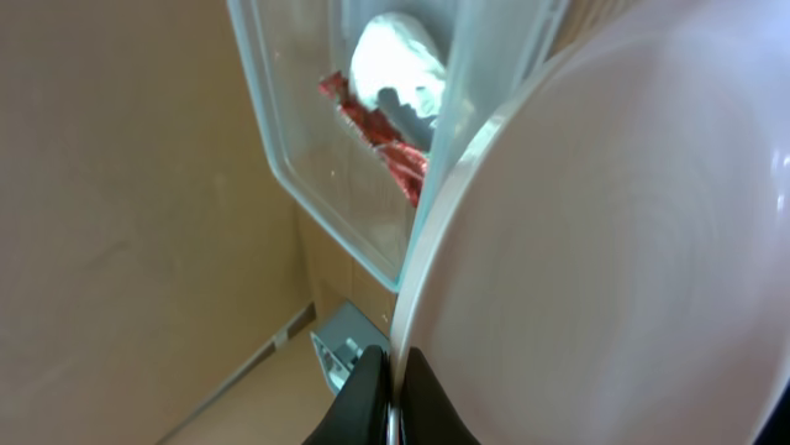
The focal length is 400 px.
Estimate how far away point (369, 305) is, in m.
0.790
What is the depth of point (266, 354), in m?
1.195
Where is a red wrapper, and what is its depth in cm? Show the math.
Location: (404, 160)
Opposite edges: (333, 74), (421, 184)
Apparent size = √((421 − 333)² + (184 − 74)²) = 141 px
True size ≈ 12.0 cm
Depth = focal length × true size ÷ apparent size = 400 × 12.0 ÷ 141 = 34.0 cm
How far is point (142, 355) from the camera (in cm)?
72.6
